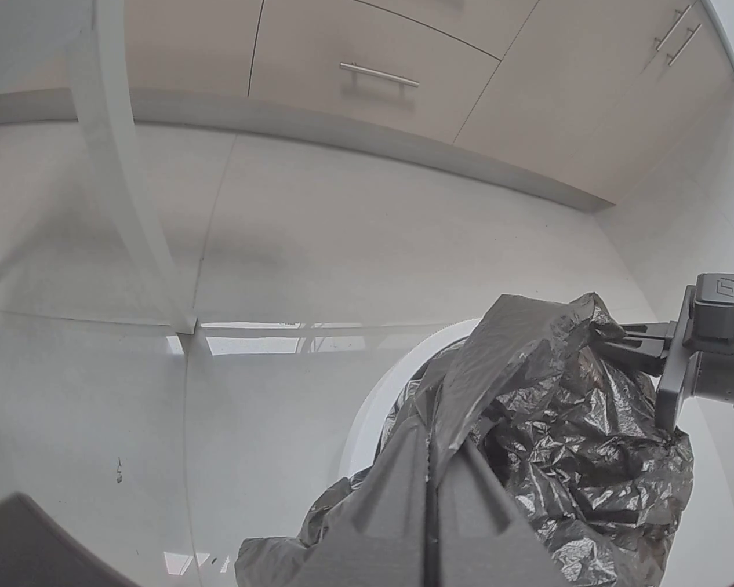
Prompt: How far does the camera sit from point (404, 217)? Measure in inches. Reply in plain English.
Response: In this image, the depth of point (404, 217) is roughly 24.2 in.

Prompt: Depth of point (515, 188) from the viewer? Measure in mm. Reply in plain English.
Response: Seen from the camera, point (515, 188) lies at a depth of 838 mm.

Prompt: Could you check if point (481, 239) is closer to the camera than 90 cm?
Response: Yes.

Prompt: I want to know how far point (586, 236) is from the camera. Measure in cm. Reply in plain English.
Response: The range from the camera to point (586, 236) is 86.0 cm.

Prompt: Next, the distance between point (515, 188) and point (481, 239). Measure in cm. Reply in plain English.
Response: The vector from point (515, 188) to point (481, 239) has a length of 34.5 cm.

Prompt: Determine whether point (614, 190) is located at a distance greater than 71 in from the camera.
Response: No.

